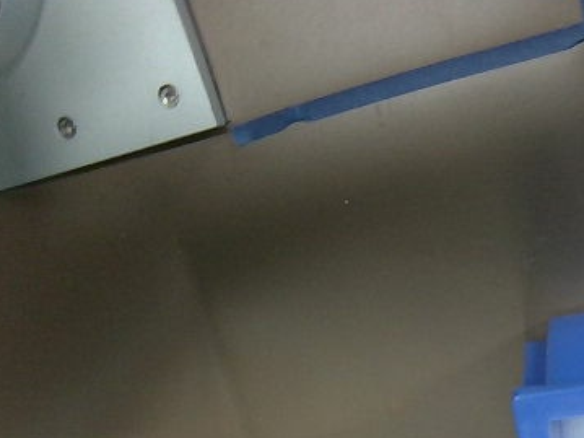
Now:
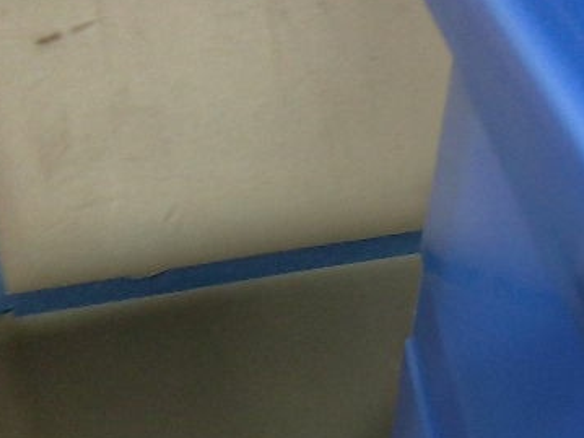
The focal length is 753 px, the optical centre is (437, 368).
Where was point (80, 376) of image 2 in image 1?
out of view
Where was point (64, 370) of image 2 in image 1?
out of view
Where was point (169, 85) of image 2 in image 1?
out of view
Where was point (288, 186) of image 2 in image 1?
out of view
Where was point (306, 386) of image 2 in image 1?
out of view
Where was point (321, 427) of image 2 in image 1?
out of view
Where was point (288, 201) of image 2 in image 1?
out of view
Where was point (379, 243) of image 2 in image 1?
out of view
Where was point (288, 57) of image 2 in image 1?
out of view
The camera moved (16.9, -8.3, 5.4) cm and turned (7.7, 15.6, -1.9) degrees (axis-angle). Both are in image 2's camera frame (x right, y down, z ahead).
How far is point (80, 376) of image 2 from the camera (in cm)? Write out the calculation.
Match in image 1: out of view, so can't triangulate
Estimated depth ≈ 32.9 cm
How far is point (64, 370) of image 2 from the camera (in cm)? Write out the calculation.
Match in image 1: out of view, so can't triangulate
Estimated depth ≈ 32.8 cm
